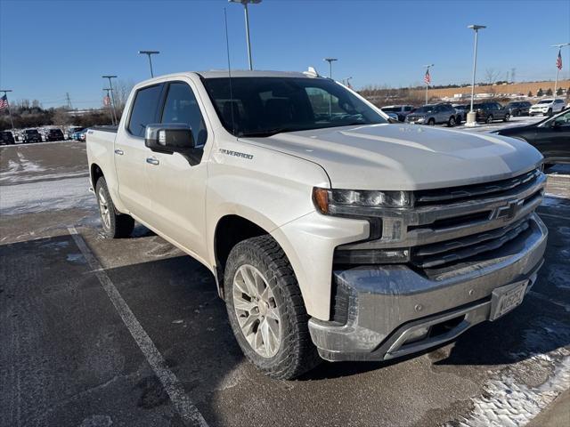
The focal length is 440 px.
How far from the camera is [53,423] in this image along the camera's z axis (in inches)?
97.0

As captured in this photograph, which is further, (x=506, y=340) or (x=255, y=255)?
(x=506, y=340)

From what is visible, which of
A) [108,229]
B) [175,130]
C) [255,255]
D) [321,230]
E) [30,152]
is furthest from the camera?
[30,152]

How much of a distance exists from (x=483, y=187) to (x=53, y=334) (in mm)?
3329

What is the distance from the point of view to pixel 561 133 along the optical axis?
8.98 meters

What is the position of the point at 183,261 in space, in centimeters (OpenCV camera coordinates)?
(-117, 55, 507)

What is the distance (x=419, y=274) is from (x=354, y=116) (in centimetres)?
203

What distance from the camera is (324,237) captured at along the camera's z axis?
2.14 metres

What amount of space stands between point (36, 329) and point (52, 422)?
1.36 meters

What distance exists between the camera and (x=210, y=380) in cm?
283

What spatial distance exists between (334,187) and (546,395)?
1.78 metres

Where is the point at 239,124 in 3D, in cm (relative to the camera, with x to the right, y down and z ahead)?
(-34, -66, 323)

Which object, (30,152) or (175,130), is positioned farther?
(30,152)

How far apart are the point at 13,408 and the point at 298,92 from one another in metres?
3.12

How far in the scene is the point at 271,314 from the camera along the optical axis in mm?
2637

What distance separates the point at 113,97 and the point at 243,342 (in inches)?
2771

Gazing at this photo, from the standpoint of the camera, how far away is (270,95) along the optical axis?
3652mm

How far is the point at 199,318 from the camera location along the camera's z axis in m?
3.69

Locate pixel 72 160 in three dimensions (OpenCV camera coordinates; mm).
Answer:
(-10364, -2586, 21328)

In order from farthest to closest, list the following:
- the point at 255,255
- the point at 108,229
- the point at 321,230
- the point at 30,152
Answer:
the point at 30,152, the point at 108,229, the point at 255,255, the point at 321,230

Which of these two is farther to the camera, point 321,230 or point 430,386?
point 430,386

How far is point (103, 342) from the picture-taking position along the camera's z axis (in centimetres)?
333

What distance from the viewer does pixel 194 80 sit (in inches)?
142
